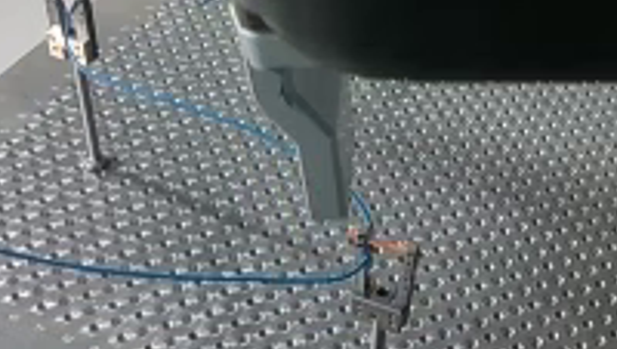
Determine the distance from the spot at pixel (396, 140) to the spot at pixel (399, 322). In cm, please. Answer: 30.1
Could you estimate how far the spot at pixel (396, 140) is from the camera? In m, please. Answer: 0.784
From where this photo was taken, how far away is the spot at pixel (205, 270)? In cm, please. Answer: 68.0
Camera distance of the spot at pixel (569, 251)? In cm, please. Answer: 69.3
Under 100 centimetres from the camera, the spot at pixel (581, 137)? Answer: Yep
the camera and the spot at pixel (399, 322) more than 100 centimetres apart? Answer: Nope
